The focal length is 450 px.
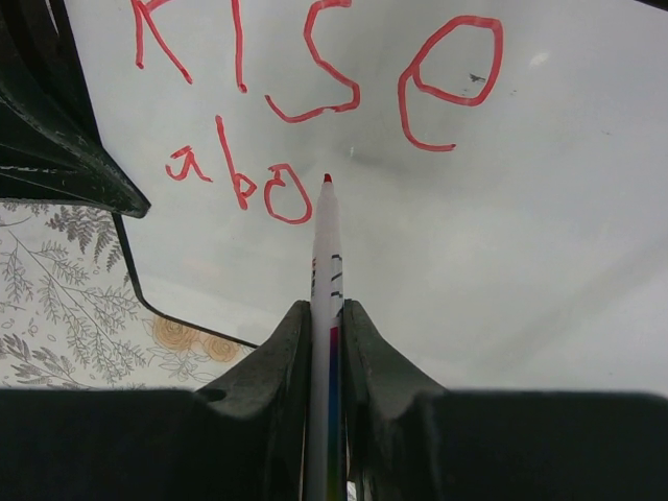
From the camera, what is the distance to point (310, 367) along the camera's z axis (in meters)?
0.115

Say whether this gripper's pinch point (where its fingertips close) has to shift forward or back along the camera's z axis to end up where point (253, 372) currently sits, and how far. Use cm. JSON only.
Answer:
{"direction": "back", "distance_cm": 6.2}

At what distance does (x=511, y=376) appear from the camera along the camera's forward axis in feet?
0.955

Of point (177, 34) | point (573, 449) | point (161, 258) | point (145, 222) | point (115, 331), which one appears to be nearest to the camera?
point (573, 449)

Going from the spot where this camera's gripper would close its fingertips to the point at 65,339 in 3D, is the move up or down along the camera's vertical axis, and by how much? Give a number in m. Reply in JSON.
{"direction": "down", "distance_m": 0.055}

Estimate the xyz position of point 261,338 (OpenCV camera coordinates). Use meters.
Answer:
(-0.055, 0.066, 0.338)

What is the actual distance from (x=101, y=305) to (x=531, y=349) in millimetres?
328

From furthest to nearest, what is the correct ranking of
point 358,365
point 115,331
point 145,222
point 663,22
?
point 115,331, point 145,222, point 663,22, point 358,365

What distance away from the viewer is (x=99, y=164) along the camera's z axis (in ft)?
0.705

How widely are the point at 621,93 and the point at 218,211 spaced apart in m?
0.179

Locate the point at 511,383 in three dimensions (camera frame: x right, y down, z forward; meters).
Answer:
(0.117, 0.088, 0.297)

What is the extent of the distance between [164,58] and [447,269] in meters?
0.157

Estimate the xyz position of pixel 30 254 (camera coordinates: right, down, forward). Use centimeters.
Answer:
(-25.3, 0.3, 37.0)

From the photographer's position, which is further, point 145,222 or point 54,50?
point 145,222

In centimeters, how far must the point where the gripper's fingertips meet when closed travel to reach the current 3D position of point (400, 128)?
7.5

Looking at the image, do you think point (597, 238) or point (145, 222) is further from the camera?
point (145, 222)

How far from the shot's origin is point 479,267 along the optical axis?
219mm

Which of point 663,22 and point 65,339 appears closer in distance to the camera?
point 663,22

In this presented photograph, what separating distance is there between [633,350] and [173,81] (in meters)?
0.260

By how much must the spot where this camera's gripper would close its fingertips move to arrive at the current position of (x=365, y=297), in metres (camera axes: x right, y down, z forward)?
(0.021, 0.008, 0.114)

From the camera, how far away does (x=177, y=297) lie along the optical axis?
0.319 meters

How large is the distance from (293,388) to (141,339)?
333 mm

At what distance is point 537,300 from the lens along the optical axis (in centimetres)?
22.7

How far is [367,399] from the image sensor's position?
7.1cm

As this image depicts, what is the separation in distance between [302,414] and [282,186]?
130 mm

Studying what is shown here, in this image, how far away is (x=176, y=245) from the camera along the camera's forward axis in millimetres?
268

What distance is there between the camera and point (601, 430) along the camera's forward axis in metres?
0.032
